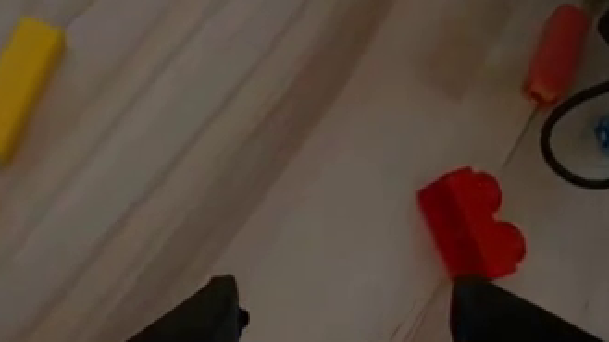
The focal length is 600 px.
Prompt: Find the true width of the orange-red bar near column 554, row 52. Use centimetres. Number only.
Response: 3.0

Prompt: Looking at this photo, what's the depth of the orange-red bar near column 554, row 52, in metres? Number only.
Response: 0.402

